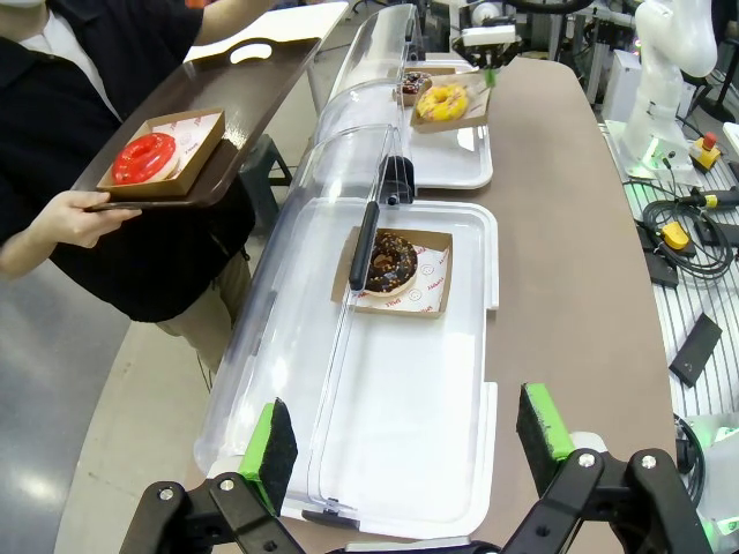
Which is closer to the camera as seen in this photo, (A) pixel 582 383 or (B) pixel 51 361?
(A) pixel 582 383

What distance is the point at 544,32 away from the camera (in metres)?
2.105

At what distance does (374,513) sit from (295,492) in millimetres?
87

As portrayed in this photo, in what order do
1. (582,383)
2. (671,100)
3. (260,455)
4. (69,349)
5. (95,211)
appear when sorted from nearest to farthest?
(260,455) → (95,211) → (582,383) → (671,100) → (69,349)

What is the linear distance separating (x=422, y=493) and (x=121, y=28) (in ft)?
2.343

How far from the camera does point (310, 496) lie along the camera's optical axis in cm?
39.5

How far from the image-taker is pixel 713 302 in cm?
63.7

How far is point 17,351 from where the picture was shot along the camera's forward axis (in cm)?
163.9

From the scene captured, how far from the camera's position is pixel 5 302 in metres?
1.849

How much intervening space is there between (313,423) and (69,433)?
5.216 feet

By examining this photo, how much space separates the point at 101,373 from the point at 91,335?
229mm

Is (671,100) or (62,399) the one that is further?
(62,399)

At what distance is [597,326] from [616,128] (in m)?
0.746

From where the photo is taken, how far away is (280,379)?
49.4 cm

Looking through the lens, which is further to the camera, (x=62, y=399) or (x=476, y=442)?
(x=62, y=399)

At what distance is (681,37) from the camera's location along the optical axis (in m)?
0.547

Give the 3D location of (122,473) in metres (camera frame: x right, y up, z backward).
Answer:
(-0.930, -0.725, -1.282)

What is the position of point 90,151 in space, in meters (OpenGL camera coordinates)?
(-0.363, 0.171, -0.445)

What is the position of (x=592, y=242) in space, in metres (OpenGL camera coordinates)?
(0.342, 0.060, -0.574)

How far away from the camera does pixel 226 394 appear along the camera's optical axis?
1.520 feet

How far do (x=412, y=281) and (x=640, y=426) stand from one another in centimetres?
35.0

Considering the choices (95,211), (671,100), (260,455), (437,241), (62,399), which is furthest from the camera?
(62,399)

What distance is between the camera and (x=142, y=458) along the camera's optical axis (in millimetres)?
1316
